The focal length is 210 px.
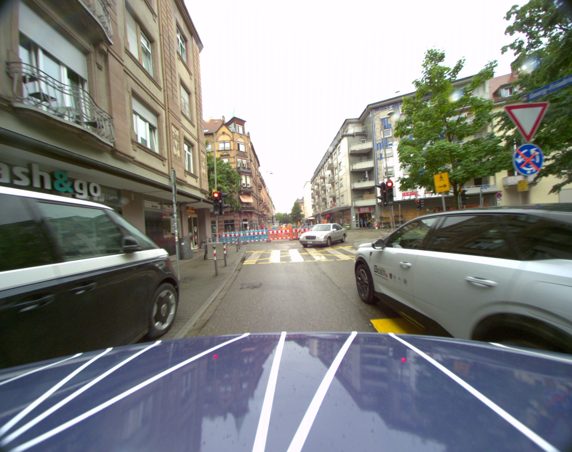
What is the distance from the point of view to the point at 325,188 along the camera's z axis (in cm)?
4729

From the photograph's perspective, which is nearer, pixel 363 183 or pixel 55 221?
pixel 55 221

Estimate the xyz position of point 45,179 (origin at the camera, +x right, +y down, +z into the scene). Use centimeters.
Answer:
(-567, -109, 488)

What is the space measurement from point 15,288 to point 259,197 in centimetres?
5305

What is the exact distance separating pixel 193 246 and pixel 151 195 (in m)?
6.70

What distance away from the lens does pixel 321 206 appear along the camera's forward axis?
180ft

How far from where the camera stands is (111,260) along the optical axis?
7.48 feet

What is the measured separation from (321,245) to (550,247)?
11.4 metres

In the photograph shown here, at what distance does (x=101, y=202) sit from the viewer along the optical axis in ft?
22.7

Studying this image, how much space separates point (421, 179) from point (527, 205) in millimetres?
24974

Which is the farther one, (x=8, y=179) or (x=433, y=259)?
(x=8, y=179)

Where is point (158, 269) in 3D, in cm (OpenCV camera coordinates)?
(-190, 65, 307)

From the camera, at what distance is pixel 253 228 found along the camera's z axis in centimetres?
3935

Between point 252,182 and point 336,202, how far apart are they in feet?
55.3

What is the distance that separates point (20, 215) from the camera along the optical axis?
1.58m

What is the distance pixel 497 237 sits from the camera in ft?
5.49

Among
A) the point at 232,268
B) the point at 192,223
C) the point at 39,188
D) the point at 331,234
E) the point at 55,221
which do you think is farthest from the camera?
the point at 192,223

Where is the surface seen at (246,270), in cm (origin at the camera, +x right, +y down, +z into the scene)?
(-150, 167, 778)

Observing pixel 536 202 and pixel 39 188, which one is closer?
pixel 39 188

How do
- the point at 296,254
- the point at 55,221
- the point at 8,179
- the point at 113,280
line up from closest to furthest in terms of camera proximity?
the point at 55,221
the point at 113,280
the point at 8,179
the point at 296,254

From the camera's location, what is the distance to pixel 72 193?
502 centimetres

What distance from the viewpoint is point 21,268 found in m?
1.41

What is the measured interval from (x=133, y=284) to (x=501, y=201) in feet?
115
